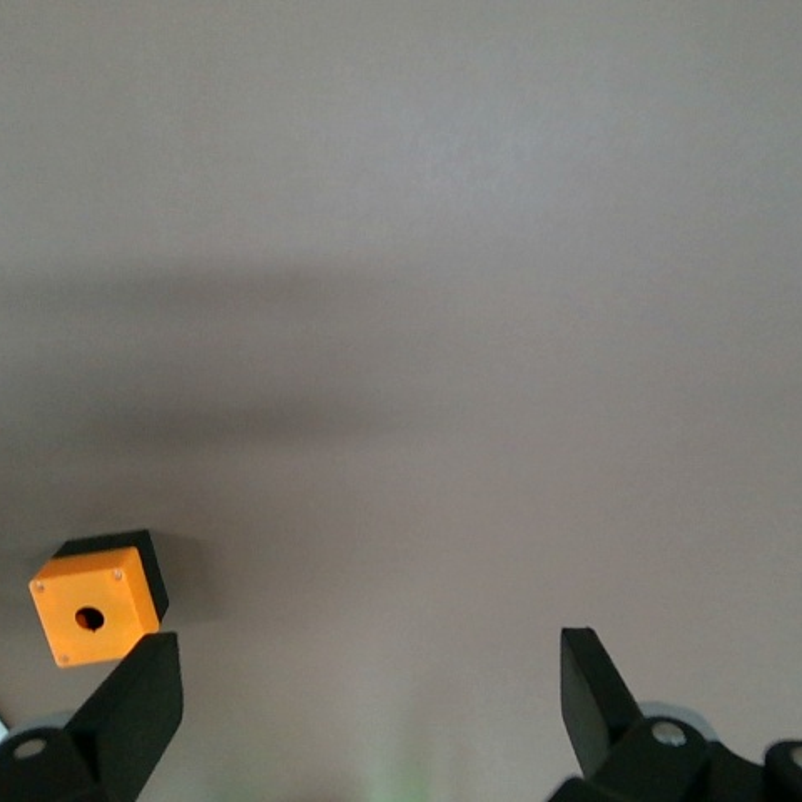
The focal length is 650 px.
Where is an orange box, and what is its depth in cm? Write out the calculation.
Position in the image: (92, 597)
Endpoints: (79, 554), (110, 659)
Apparent span = √((110 − 79)² + (659 − 554)²) = 109 px
Physical span ≈ 8.5 cm
Distance = focal length × physical span / apparent span = 650 × 8.5 / 109 = 50.7 cm
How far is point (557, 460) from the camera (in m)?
0.55
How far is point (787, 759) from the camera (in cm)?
9.6
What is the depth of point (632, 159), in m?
0.48
